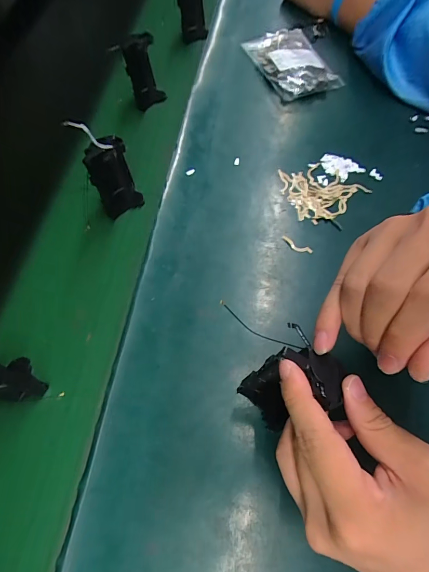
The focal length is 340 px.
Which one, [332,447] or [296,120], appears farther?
[296,120]

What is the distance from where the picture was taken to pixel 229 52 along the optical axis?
571 millimetres

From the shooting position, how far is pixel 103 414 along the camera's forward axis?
27.7 cm

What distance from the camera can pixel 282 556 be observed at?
21.4cm

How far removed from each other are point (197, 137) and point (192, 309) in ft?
0.800

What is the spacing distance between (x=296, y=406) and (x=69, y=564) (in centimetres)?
20.8

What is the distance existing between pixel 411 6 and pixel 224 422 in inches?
21.59

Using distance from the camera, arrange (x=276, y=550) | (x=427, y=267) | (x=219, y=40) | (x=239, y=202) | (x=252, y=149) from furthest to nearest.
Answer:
(x=219, y=40) > (x=252, y=149) > (x=239, y=202) > (x=276, y=550) > (x=427, y=267)

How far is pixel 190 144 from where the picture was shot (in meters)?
0.462

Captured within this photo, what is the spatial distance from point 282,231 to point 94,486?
1.005 ft

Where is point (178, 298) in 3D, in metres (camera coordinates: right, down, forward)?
(-0.035, 0.017, 0.343)

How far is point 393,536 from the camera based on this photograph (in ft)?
0.422

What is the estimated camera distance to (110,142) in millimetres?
385

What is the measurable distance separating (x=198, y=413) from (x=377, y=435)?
152mm

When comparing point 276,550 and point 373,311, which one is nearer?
point 373,311

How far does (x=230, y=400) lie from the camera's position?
28.2 centimetres

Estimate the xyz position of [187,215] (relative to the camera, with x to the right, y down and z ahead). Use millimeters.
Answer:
(-28, -71, 398)

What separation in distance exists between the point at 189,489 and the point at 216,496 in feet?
0.071

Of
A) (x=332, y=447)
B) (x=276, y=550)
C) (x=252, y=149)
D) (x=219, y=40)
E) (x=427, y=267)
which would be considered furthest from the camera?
(x=219, y=40)

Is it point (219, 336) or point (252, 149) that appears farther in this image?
point (252, 149)

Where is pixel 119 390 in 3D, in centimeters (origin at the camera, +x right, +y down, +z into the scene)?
(-8.3, 9.4, 28.9)

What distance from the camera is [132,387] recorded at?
29.0 cm

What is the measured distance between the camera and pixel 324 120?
491mm
